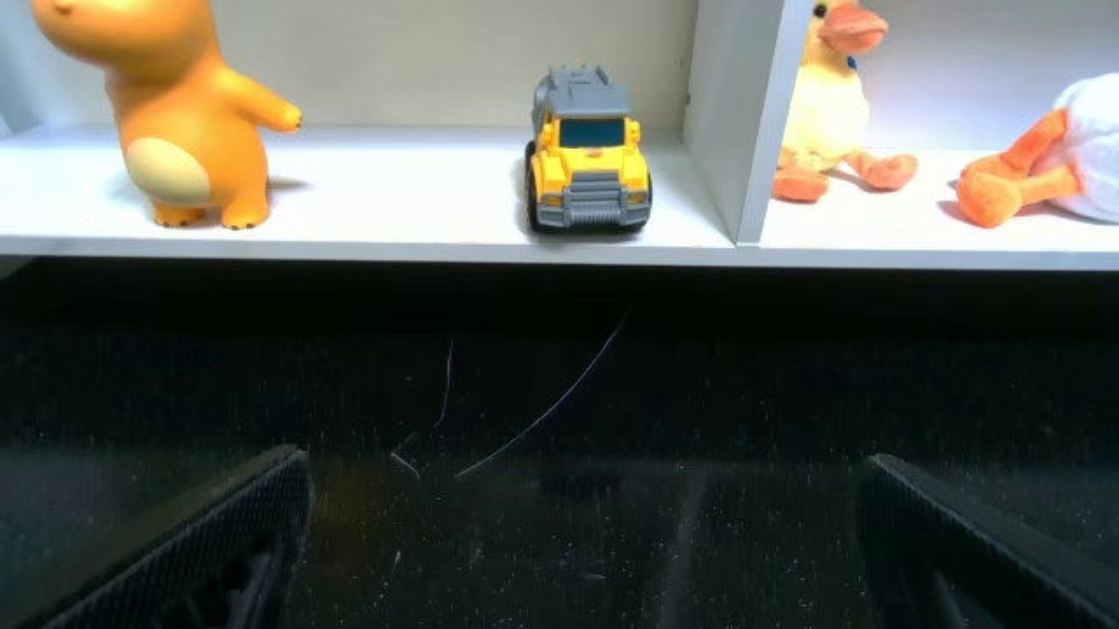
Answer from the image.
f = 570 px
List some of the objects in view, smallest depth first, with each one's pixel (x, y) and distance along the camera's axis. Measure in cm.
yellow toy truck: [586, 168]; 26.6 cm
orange dinosaur figurine: [187, 123]; 27.4 cm
white plush toy: [1069, 159]; 30.2 cm
yellow duck plush toy: [827, 121]; 33.5 cm

